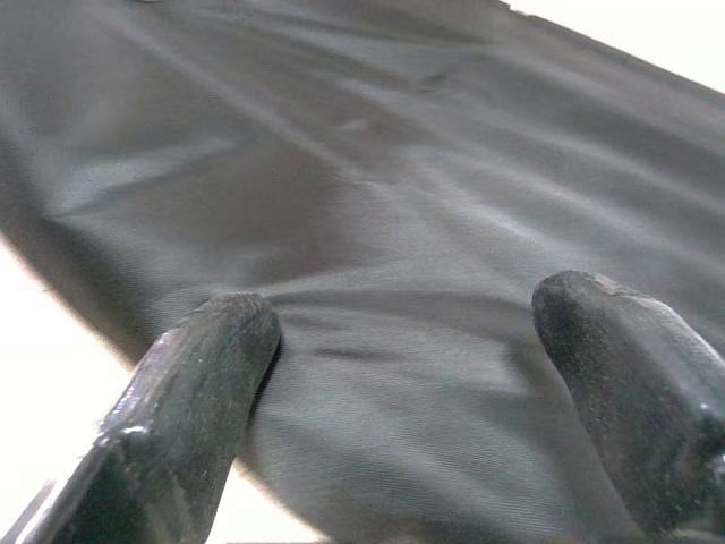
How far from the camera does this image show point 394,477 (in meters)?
0.09

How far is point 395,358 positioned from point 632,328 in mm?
56

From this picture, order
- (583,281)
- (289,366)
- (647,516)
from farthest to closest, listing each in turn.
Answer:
(289,366), (583,281), (647,516)

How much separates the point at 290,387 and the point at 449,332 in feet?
0.14

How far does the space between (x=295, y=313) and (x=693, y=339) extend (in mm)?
83

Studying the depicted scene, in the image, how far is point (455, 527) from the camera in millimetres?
89

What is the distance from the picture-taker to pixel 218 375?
0.07 metres

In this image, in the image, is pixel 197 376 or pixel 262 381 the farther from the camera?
pixel 262 381

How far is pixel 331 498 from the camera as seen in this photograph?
0.09 metres

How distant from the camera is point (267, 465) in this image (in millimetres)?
98

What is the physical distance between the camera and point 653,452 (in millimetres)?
65

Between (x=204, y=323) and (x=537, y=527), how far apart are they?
0.07 metres

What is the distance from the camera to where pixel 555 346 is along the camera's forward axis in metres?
0.09

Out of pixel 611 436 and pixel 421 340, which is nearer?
pixel 611 436

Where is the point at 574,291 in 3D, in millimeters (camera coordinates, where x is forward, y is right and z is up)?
(85, 40, -5)

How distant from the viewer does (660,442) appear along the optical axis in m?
0.06

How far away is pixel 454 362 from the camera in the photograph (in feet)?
0.37

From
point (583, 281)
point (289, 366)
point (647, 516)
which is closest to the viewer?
point (647, 516)

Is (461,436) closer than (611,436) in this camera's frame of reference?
No

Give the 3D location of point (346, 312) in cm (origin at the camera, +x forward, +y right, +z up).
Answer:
(11.8, -0.4, -1.2)

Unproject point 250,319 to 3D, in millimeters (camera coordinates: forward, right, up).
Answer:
(89, -22, -10)

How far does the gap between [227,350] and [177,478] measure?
2.1 cm
